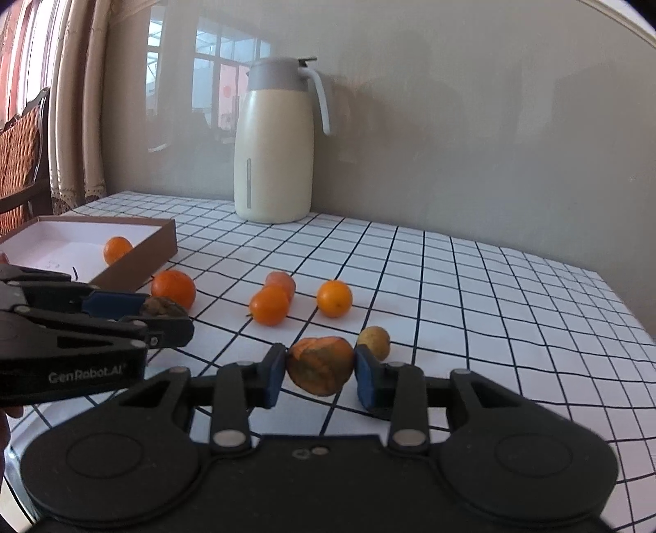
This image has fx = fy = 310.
Q: how far apart the spot at pixel (367, 142) and the grid-patterned tablecloth at (492, 295)
A: 717 mm
B: 155 mm
C: 72 mm
D: 333 mm
A: D
Q: Estimate the true distance between the spot at pixel (312, 100) and the lumpy orange fruit at (321, 366).
A: 2267 mm
B: 1031 mm
C: 4982 mm
D: 469 mm
A: D
Q: How far is the spot at pixel (73, 169) beyond the lumpy orange fruit at (321, 366) as seen from the camera?
A: 158 mm
B: 473 mm
C: 273 mm
A: B
